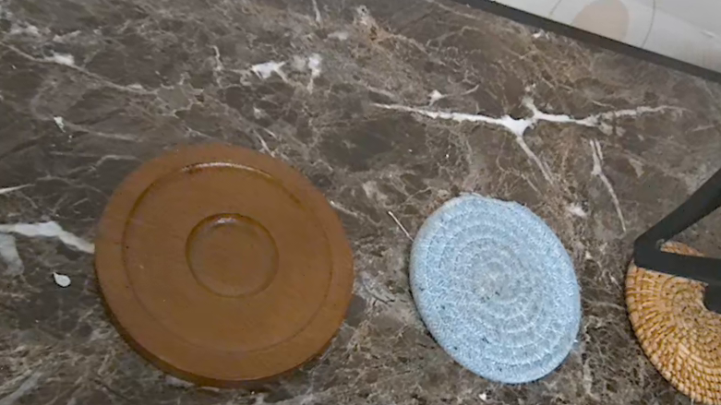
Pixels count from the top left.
[request] Is the brown wooden saucer-shaped coaster at (222,242) too wide to fit between gripper fingers opened all the way to 0.06m? Answer in JSON.
[reply] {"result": true}
[request] Toward which side of the frame must the brown wooden saucer-shaped coaster at (222,242) be moved to get to the blue-grey crochet coaster at (492,272)? Say left or right. Answer in JSON.
[reply] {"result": "right"}
